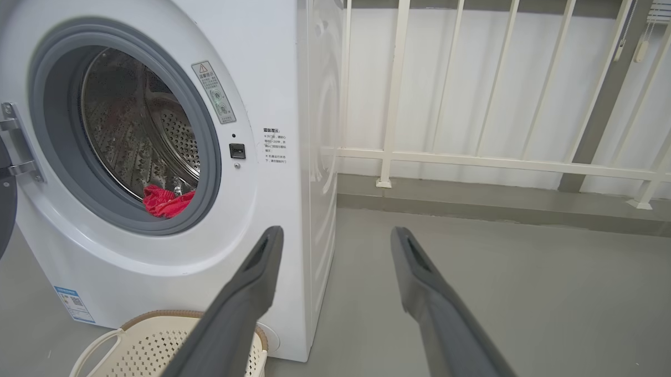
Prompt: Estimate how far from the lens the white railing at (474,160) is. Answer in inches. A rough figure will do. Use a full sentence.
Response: From where the picture was taken, the white railing at (474,160) is about 50in away.

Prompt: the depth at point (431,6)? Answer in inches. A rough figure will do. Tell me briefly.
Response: From the viewpoint of this photo, point (431,6) is 47in away.

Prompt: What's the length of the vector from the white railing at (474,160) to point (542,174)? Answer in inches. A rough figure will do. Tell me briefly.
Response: Straight-line distance, the white railing at (474,160) to point (542,174): 16in.

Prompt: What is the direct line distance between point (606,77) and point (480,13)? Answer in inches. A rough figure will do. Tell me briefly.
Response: The Euclidean distance from point (606,77) to point (480,13) measures 24in.

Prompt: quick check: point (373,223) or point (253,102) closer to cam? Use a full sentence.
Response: Between point (373,223) and point (253,102), the one that comes first in depth is point (253,102).

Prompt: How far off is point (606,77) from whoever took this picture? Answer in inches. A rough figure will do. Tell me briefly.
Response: The depth at point (606,77) is 46in.

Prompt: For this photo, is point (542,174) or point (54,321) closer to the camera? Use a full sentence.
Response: Of point (542,174) and point (54,321), the one in front from the camera's view is point (54,321).

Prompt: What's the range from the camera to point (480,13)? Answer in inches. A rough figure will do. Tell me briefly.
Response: The depth at point (480,13) is 46in.

